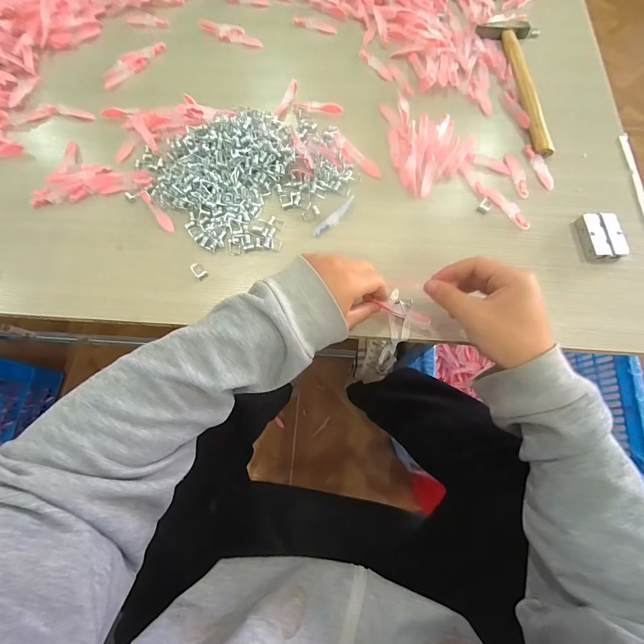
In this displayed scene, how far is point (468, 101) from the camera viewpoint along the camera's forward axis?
1.700ft

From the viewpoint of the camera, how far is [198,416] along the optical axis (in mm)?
309

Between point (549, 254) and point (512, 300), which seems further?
point (549, 254)

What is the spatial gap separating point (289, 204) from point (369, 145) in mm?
159

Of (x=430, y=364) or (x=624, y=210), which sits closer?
(x=624, y=210)

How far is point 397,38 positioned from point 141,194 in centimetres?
50.5

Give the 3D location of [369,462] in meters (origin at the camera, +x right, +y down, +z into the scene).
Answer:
(0.156, 0.459, 1.061)

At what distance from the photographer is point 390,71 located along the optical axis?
543 mm

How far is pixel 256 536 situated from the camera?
47.8 centimetres

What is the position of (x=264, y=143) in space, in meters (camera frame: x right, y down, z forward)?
(-0.080, -0.251, 0.457)

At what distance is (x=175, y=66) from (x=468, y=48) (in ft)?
1.639

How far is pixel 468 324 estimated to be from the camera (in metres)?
0.315

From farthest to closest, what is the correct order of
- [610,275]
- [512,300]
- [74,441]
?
[610,275], [512,300], [74,441]

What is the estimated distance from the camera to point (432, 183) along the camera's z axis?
18.17 inches

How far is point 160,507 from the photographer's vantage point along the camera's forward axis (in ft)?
1.017

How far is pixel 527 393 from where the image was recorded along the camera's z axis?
0.296 metres

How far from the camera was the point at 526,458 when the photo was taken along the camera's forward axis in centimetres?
32.9

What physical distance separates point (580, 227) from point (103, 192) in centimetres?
66.3

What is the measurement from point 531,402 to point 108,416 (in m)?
0.368

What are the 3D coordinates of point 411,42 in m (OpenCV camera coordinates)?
(0.153, -0.475, 0.554)

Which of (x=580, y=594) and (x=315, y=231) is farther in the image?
(x=315, y=231)

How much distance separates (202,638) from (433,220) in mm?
511

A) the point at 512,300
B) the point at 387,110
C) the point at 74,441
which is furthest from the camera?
the point at 387,110
